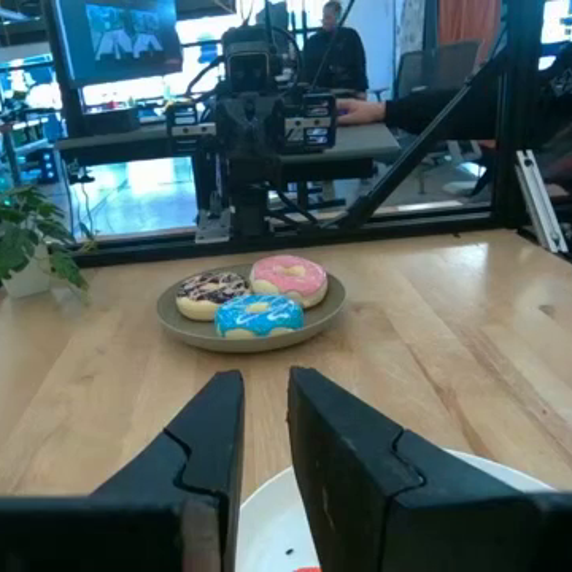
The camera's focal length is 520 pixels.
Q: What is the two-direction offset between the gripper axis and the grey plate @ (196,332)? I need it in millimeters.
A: left 27, down 150
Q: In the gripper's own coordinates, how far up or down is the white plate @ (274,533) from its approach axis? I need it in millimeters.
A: down 158
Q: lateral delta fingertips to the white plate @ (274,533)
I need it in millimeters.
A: right 22
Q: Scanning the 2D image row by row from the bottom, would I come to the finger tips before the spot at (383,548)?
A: No
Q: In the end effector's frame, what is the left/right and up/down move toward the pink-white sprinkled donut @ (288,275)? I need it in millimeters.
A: right 64, down 105
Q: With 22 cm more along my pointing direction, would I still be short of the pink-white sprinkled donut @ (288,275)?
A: Yes
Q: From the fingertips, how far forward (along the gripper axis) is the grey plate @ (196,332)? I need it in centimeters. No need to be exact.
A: 35
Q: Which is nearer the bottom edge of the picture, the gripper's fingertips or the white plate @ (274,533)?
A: The white plate @ (274,533)
